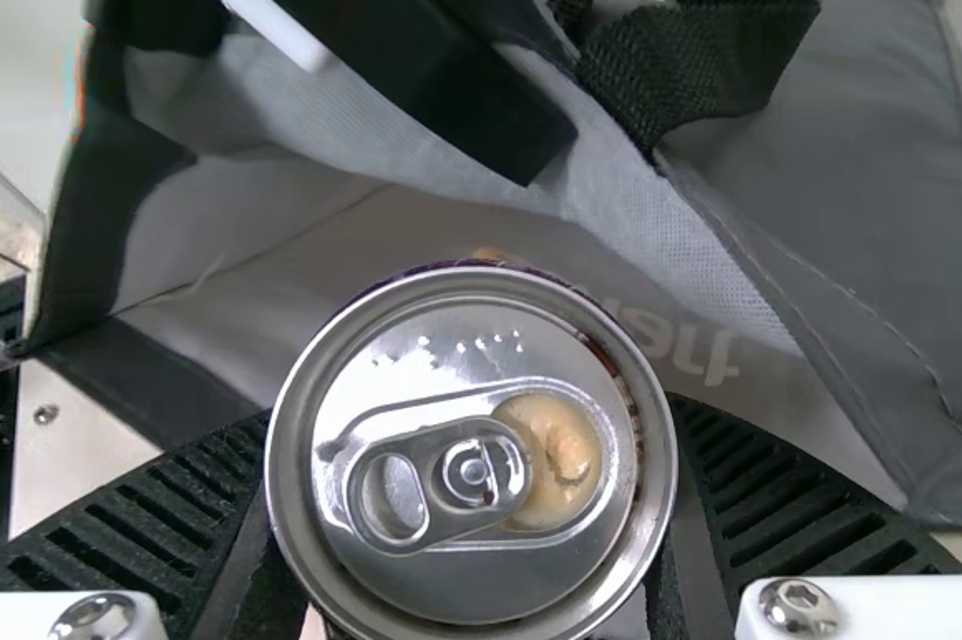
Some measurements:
<question>So how far away from us is the can near [473, 448] in this picture?</question>
<answer>8.7 centimetres</answer>
<question>What would you say the width of the can near [473, 448] is?</question>
<answer>5.5 centimetres</answer>
